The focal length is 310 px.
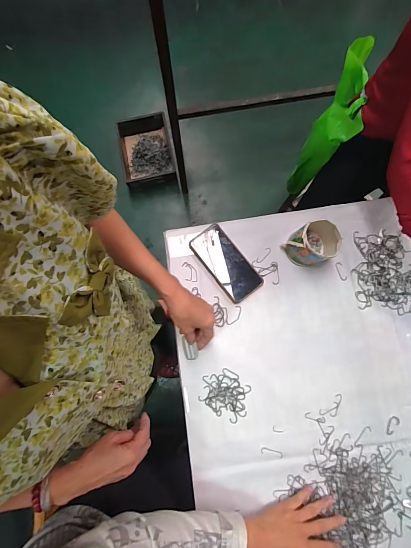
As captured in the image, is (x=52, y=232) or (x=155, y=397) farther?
(x=155, y=397)

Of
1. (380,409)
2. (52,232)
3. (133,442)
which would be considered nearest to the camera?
(52,232)

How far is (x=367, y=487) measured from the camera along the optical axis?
1.899 feet

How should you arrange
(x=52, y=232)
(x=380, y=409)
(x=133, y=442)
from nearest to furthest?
1. (x=52, y=232)
2. (x=133, y=442)
3. (x=380, y=409)

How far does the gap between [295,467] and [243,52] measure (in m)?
2.01

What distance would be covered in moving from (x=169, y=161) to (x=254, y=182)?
45.1cm

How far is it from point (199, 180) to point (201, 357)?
119.8 cm

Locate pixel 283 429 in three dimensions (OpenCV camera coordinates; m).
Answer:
(0.153, 0.302, 0.601)

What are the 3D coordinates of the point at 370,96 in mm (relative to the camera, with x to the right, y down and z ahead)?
(387, -419, 721)

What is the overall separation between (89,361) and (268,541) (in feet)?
1.48

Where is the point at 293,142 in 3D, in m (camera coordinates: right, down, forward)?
(0.420, -0.635, 1.469)

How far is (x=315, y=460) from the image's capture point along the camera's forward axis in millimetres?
588

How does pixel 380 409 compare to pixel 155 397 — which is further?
pixel 155 397

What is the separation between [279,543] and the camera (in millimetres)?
510

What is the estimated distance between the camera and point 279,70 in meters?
1.75

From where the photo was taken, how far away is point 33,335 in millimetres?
251

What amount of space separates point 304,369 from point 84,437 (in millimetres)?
425

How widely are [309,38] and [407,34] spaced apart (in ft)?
4.75

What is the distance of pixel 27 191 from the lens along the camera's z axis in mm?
216

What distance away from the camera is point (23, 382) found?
0.895 feet

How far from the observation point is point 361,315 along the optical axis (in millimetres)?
647

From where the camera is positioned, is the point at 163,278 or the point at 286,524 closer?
the point at 163,278

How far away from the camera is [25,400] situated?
266 mm
